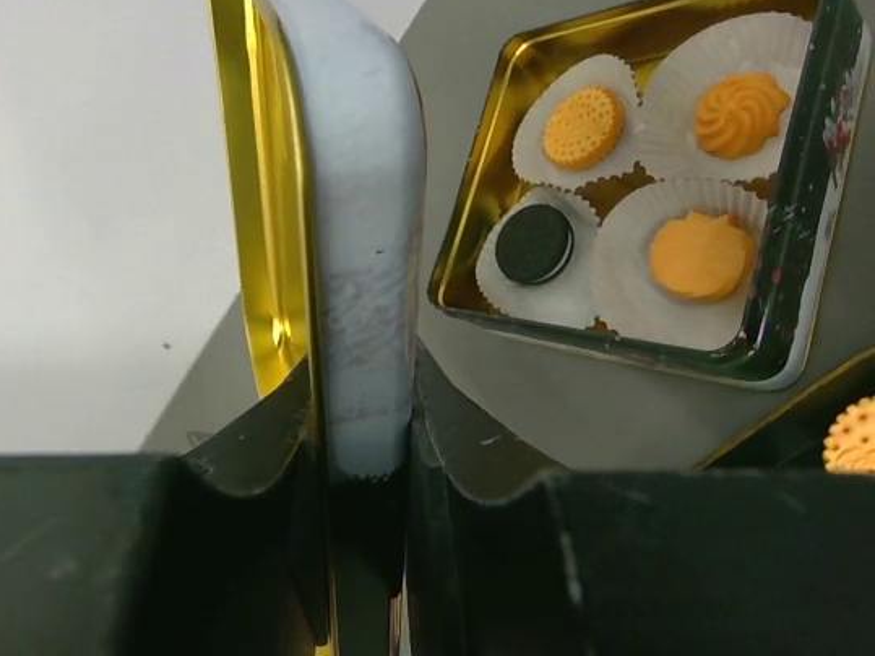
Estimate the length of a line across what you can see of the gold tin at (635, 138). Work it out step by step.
Actual size: about 18.2 cm
Opposite edges: (485, 107), (842, 183)
Apparent size = sqrt((842 - 485)^2 + (183 - 107)^2) = 365 px
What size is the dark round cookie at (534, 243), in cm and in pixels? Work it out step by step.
Actual size: about 4.7 cm
Opposite edges: (534, 205), (534, 284)
Apparent size = 284 - 205 = 79 px
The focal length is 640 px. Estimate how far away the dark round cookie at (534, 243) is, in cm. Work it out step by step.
Depth = focal length * actual size / apparent size = 640 * 4.7 / 79 = 38.1 cm
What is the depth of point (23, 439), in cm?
66.5
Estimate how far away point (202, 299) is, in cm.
65.3
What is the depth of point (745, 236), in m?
0.268
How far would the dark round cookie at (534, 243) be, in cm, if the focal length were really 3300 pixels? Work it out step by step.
Depth = focal length * actual size / apparent size = 3300 * 4.7 / 79 = 196.3 cm
